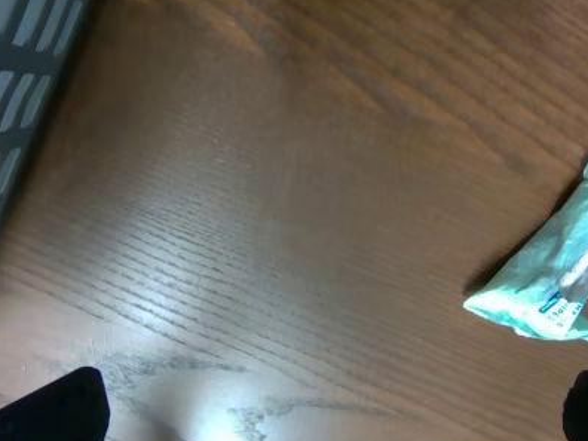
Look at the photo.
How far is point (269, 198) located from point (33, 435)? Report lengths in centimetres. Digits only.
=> 21.9
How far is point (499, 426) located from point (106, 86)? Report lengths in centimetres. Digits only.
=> 34.0
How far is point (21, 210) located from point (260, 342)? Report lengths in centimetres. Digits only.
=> 16.0
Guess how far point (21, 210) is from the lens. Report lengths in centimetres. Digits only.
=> 28.8
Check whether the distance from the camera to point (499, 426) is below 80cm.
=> yep
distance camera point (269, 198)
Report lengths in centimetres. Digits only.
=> 29.3
